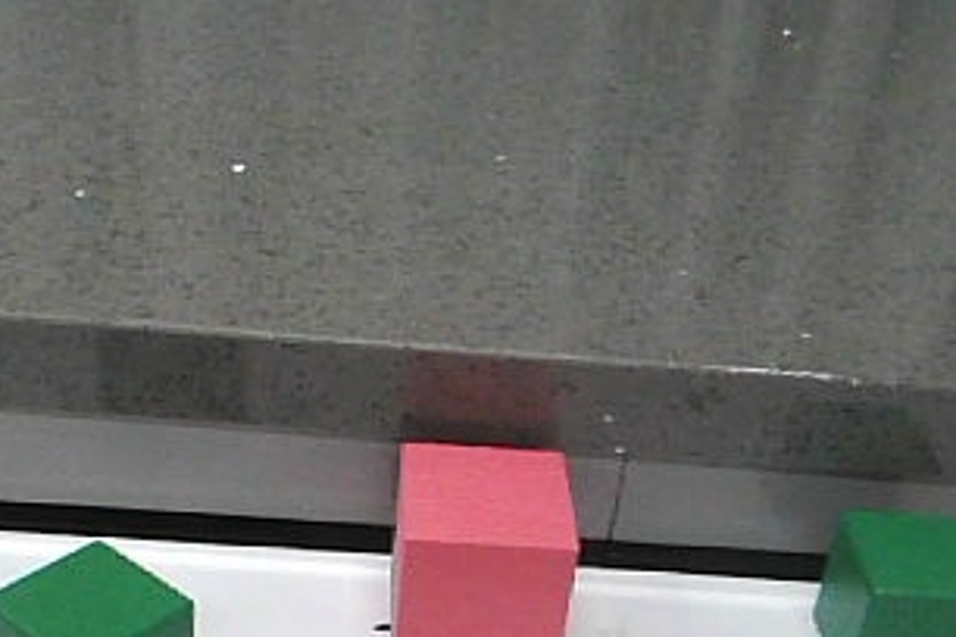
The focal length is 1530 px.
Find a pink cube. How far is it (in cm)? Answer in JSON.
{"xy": [485, 566], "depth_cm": 50.9}
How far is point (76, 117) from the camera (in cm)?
70.9
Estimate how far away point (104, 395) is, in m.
0.561
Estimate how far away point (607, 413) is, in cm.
56.0
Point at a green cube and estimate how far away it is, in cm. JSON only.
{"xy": [89, 635], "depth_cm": 46.7}
